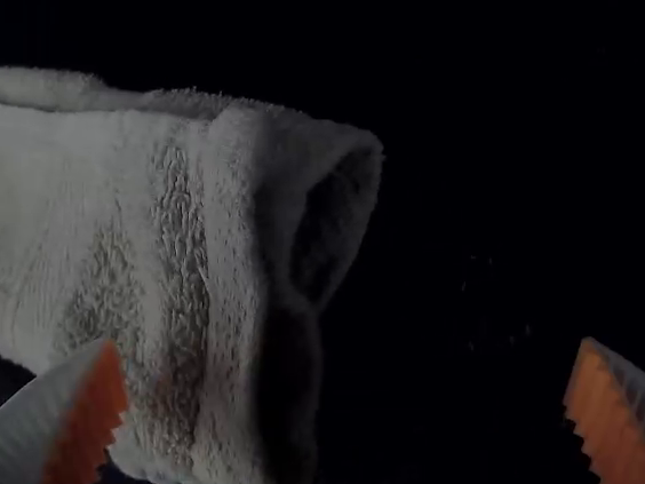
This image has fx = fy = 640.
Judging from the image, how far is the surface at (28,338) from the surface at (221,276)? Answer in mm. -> 75 millimetres.
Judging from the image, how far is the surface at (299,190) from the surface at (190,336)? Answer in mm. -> 35 millimetres.
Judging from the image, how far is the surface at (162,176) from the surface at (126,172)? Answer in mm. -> 17 millimetres.
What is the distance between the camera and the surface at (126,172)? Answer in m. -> 0.136 metres.
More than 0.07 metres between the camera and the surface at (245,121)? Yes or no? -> Yes.
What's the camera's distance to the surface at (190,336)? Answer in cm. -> 11.9 centimetres.
